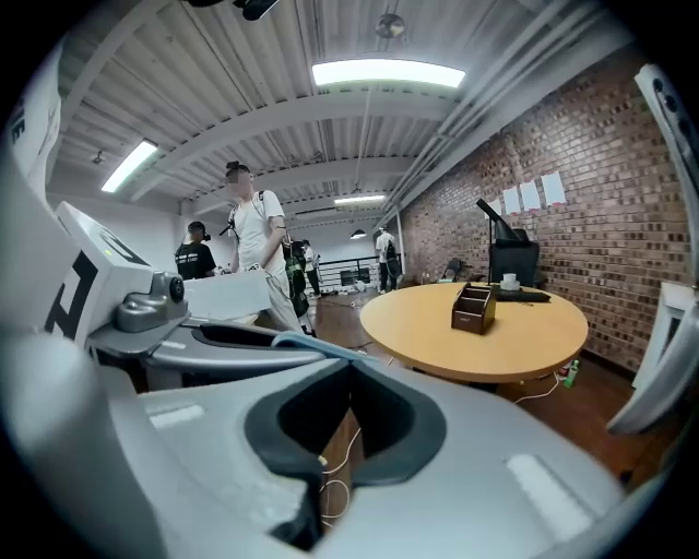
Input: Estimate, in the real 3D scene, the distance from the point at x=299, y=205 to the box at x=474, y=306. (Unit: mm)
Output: Just about 5236 mm.
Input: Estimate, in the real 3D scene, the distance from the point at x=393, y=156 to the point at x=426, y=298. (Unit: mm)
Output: Just about 3400 mm.
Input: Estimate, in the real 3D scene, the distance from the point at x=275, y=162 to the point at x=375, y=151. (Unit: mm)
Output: Just about 1922 mm.
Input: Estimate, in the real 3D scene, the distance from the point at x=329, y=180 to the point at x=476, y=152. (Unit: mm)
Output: Just about 2639 mm.
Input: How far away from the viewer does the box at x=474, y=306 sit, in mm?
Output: The camera is 447 mm from the box at x=474, y=306.
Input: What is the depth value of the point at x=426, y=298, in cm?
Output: It's about 85.2 cm away.
